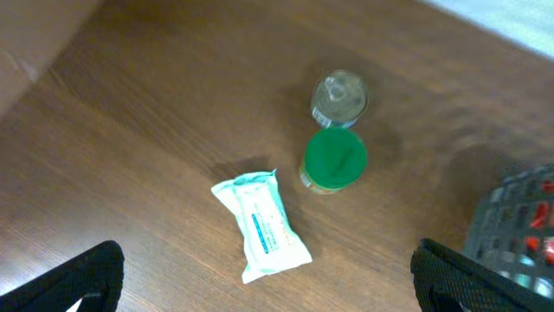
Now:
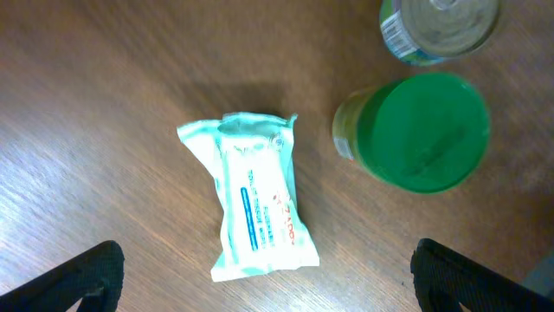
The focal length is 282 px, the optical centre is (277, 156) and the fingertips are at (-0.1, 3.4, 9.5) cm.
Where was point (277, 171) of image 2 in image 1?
[270, 201]
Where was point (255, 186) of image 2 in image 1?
[259, 212]
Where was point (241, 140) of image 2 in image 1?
[247, 187]
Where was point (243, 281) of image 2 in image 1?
[264, 286]
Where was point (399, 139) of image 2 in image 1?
[322, 161]
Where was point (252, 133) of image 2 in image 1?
[252, 182]
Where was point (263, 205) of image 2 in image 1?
[266, 223]
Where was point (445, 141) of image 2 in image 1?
[345, 157]
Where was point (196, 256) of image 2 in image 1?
[231, 274]
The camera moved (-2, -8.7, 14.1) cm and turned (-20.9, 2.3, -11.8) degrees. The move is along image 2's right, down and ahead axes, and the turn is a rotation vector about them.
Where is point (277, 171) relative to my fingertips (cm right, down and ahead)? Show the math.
Match in image 1: (270, 201)
Lens distortion: small
Corrected for the turn = (270, 201) rotated by (20.9, -2.3, 11.8) degrees = (260, 94)
Parallax in y = 94 - 171 = -77 px
Pixels from centre = 94 - 156 = -62 px
Depth = (focal length * move down - pixels from centre * move ahead) / parallax = (282 * (-8.7) - (-62) * 14.1) / (-77) = (-2453.4 - (-874.2)) / (-77) = -1579.2 / (-77) = 20.5 cm
Right of the camera = (x - centre x) * depth / focal length = (277 - 277) * 20.5 / 282 = 0.0 cm
Down from the camera = (y - centre y) * depth / focal length = (171 - 156) * 20.5 / 282 = 1.1 cm
Offset = (right, down, depth) - fingertips = (0.0, 1.1, 20.5) - (-0.1, 3.4, 9.5) = (0.1, -2.3, 11.0) cm
Would the fingertips close on that exact spot? no
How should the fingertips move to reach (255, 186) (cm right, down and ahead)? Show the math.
Match in image 1: (259, 212)
Lens distortion: small
Corrected for the turn = (259, 212) rotated by (20.9, -2.3, 11.8) degrees = (247, 103)
Parallax in y = 103 - 186 = -83 px
Pixels from centre = 103 - 156 = -53 px
Depth = (focal length * move down - pixels from centre * move ahead) / parallax = (282 * (-8.7) - (-53) * 14.1) / (-83) = (-2453.4 - (-747.3)) / (-83) = -1706.1 / (-83) = 20.6 cm
Right of the camera = (x - centre x) * depth / focal length = (255 - 277) * 20.6 / 282 = -1.6 cm
Down from the camera = (y - centre y) * depth / focal length = (186 - 156) * 20.6 / 282 = 2.2 cm
Offset = (right, down, depth) - fingertips = (-1.6, 2.2, 20.6) - (-0.1, 3.4, 9.5) = (-1.5, -1.2, 11.1) cm
Would the fingertips close on that exact spot? no
